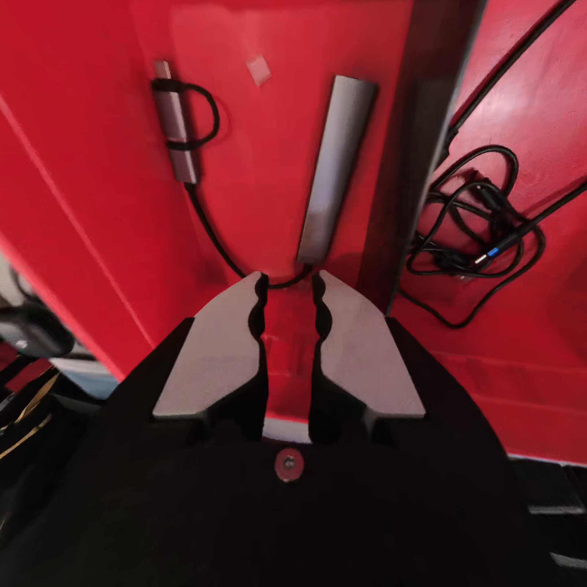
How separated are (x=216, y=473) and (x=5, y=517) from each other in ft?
3.255

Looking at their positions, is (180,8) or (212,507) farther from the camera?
(180,8)

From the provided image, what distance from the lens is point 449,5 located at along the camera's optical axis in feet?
0.223

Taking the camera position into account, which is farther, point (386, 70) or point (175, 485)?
point (386, 70)

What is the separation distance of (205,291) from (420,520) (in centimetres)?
19.5

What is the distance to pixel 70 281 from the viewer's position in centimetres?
10.8

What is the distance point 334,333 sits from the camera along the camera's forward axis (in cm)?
8.6

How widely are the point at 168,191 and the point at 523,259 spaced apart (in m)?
0.233

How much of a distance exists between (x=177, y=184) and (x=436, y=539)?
193 mm

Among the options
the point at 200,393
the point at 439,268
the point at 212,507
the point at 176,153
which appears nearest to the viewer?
the point at 212,507

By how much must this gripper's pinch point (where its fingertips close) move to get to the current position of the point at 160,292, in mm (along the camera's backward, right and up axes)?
(-16, -85, -9)

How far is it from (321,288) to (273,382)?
80 mm

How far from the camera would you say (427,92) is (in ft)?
0.262

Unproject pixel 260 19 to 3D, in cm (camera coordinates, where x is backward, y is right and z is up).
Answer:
(-11.2, -1.5, 12.5)

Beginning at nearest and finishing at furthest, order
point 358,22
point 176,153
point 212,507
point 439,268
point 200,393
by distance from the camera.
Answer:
point 212,507 < point 200,393 < point 358,22 < point 176,153 < point 439,268

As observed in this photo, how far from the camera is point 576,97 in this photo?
0.113 metres

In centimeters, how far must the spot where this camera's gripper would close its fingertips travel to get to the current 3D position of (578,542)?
88.4

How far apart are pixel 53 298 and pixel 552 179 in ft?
0.825

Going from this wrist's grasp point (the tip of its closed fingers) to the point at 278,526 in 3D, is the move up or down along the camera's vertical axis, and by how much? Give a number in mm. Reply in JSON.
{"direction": "down", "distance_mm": 49}

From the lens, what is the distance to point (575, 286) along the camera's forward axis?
16.1 cm

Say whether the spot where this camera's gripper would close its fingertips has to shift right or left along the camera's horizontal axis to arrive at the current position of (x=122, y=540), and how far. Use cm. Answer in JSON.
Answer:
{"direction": "left", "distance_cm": 2.6}

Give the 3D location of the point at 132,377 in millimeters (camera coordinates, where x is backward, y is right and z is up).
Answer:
(-71, -47, -24)

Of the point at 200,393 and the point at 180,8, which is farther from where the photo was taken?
the point at 180,8

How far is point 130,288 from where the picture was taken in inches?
5.42

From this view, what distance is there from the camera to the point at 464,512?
0.141 ft

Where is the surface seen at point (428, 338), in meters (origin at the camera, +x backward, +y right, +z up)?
(-0.173, 0.094, -0.031)

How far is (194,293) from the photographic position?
19.4 cm
